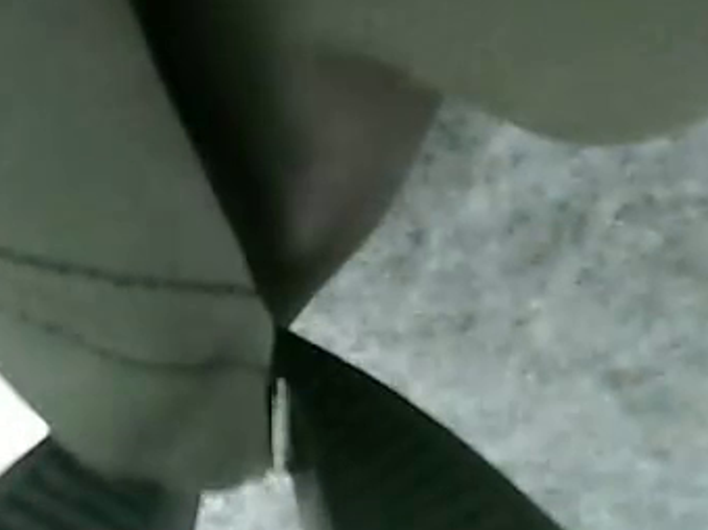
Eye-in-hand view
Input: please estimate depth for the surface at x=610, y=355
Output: 0.144 m
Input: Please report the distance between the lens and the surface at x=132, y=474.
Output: 0.109 m
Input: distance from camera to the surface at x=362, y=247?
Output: 0.122 m
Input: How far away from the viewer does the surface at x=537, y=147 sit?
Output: 0.110 m
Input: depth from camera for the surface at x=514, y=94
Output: 0.108 m
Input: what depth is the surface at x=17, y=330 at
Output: 0.107 m
